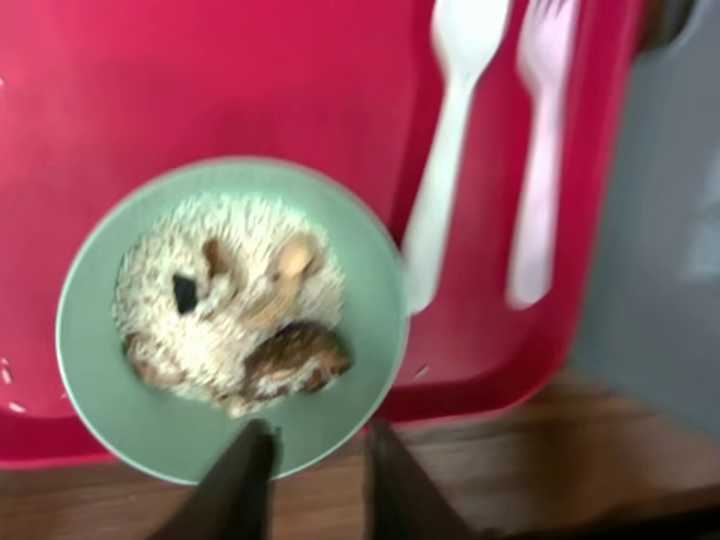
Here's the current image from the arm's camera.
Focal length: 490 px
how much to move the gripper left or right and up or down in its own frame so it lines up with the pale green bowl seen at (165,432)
left 0.061 m; down 0.068 m
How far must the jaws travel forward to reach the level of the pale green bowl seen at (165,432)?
0.072 m
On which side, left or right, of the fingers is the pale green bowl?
left
